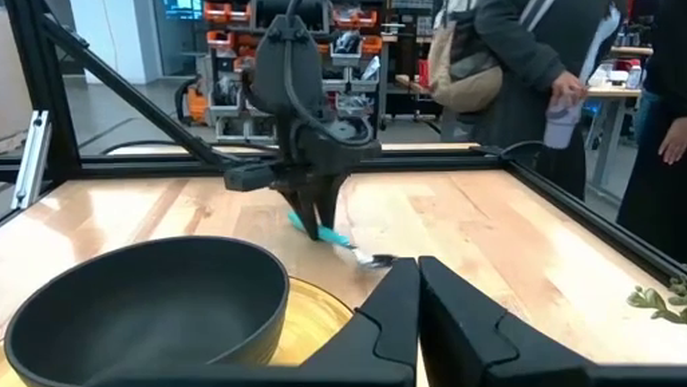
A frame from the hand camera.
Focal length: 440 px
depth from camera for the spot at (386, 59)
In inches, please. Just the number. 104.8
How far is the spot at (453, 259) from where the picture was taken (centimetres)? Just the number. 47.0
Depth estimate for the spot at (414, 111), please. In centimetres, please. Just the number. 372.2
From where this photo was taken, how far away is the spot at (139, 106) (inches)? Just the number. 26.5
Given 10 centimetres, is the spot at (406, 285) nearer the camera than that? Yep.
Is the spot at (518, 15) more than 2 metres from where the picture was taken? Nope.
